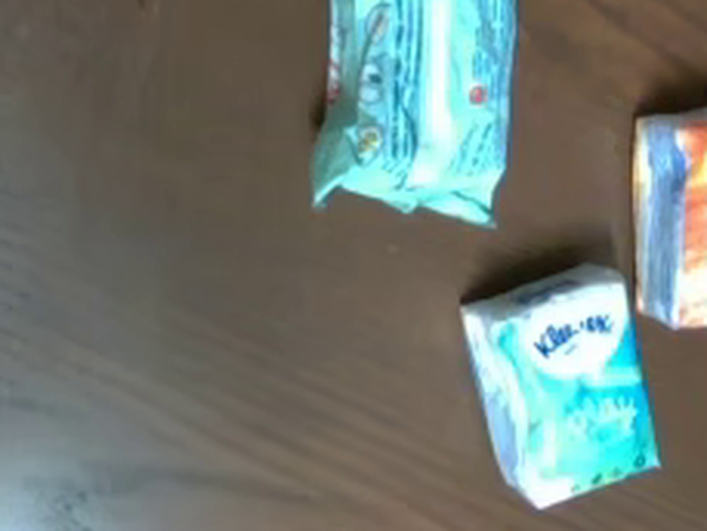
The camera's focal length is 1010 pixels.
Looking at pixel column 677, row 35 and pixel column 81, row 149, what sits nearer the lens is pixel column 81, row 149.
From pixel column 668, row 267 to pixel column 677, row 35 it is 8 cm.
The image puts pixel column 63, row 350 at a depth of 34 cm.
The camera sees pixel column 668, row 267 at a depth of 38 cm.
From where the picture was taken, pixel column 563, row 81 is about 38 cm away.
